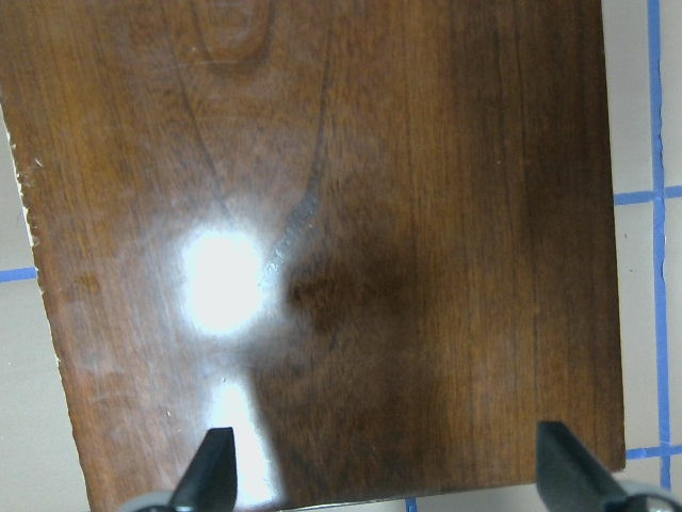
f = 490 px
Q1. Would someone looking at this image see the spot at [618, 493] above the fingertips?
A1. No.

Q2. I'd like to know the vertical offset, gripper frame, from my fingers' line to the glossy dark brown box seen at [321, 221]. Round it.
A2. Looks like 3 inches up.

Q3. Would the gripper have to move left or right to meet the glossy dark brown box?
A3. For the glossy dark brown box, it's left.

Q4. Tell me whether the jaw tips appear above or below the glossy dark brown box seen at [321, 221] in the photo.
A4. The jaw tips appear below the glossy dark brown box seen at [321, 221] in the photo.

